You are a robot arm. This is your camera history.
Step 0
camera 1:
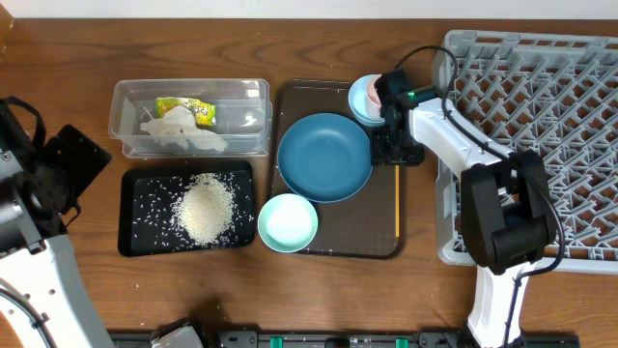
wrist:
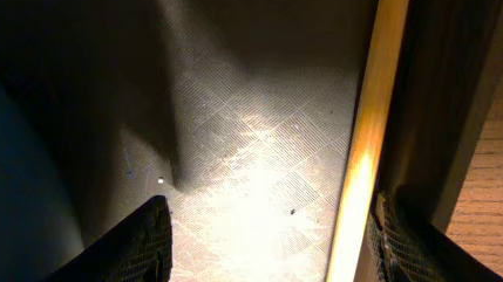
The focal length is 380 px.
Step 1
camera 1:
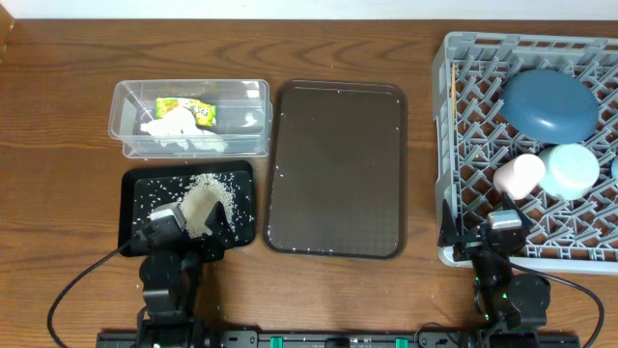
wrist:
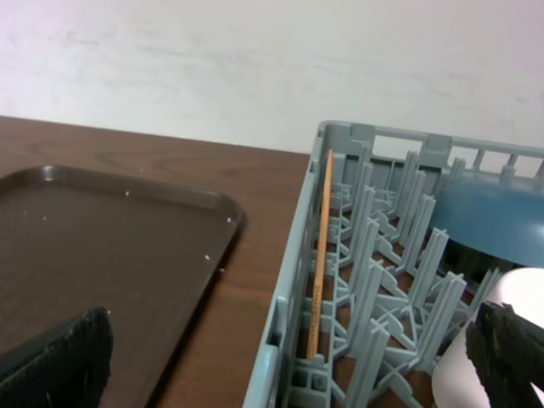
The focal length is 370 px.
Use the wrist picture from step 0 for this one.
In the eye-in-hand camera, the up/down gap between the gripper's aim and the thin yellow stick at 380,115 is 2.8 cm up.
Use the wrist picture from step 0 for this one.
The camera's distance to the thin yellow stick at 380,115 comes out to 8.9 cm.
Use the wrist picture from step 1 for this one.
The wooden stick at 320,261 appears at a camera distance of 32.3 cm.
